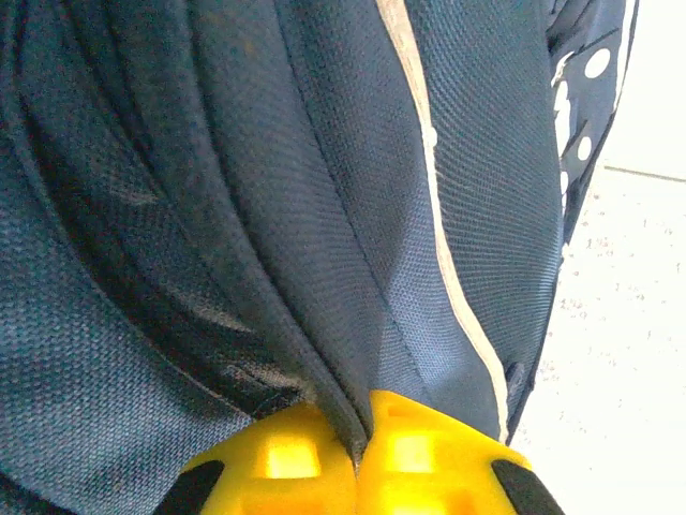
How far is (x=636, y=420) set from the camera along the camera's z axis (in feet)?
2.007

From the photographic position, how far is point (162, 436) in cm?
8.1

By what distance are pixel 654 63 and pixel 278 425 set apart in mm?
602

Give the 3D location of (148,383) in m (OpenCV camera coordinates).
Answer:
(-0.037, 0.023, 0.076)

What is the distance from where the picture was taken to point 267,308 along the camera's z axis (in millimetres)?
63

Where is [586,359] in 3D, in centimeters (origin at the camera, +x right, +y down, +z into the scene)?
(38.0, 16.2, 66.3)

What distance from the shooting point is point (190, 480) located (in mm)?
58

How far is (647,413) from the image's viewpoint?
0.607 metres

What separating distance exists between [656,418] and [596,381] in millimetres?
86

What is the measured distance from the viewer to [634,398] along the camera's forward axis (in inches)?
24.42

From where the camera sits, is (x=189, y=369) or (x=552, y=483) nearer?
(x=189, y=369)

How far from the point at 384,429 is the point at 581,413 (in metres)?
0.709

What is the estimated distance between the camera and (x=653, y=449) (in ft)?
1.946

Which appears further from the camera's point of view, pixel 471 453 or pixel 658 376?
pixel 658 376

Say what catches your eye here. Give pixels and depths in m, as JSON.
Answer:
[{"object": "navy fabric", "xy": [323, 355], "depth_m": 0.069}]

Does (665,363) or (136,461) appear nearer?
(136,461)

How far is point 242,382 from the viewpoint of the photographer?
80mm

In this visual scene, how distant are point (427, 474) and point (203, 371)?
1.75 inches
